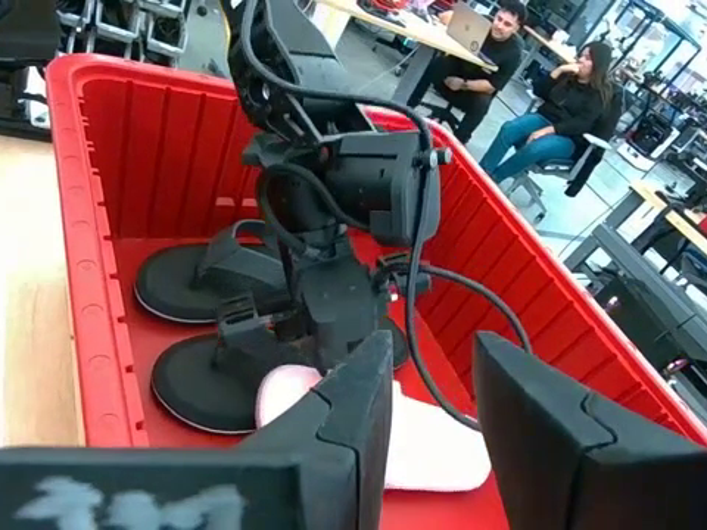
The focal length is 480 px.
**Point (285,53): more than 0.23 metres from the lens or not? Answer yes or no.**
yes

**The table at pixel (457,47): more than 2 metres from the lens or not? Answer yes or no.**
yes

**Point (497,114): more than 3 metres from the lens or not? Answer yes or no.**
yes

